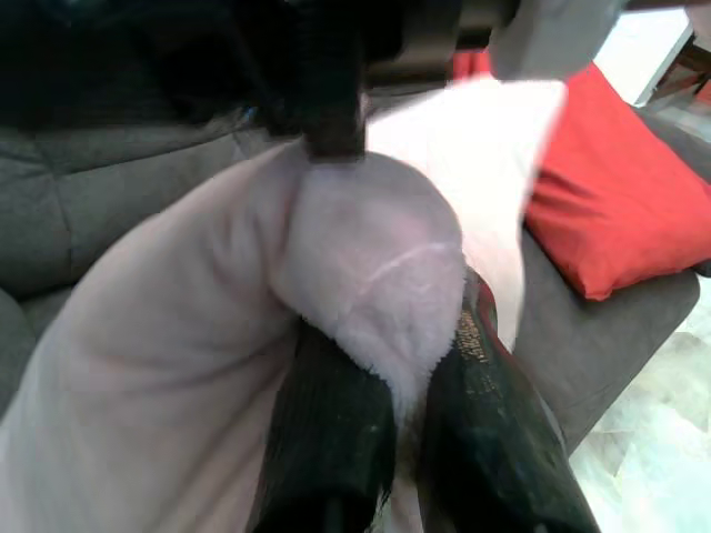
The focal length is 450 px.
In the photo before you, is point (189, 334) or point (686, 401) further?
point (686, 401)

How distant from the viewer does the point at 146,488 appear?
0.301ft

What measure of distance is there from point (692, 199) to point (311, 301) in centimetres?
87.3

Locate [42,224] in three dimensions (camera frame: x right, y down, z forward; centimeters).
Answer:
(-32.2, -3.9, 45.9)

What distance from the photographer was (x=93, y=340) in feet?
0.31

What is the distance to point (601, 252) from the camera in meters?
0.63

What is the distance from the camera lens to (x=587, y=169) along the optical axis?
27.64 inches

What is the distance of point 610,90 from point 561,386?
58.8 centimetres

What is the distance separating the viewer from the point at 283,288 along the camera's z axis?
0.07 metres

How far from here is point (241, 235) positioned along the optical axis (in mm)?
74

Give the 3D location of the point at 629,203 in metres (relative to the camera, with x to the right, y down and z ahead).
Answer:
(0.404, -0.088, 0.666)

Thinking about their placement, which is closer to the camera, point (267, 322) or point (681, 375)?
point (267, 322)

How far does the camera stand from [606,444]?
1.01 meters

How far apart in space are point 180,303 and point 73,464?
47mm

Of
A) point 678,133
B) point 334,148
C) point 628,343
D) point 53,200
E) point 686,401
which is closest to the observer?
point 334,148

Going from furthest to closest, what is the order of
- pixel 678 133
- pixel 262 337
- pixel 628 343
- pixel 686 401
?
pixel 686 401, pixel 678 133, pixel 628 343, pixel 262 337

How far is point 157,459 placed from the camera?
0.302ft

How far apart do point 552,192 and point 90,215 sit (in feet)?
2.06

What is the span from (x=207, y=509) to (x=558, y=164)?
2.406ft

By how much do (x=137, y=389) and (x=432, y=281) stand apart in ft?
0.22

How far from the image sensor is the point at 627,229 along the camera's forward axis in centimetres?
63.9

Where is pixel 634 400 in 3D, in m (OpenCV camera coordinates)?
(0.690, 0.342, 1.112)

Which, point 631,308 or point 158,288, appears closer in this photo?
point 158,288
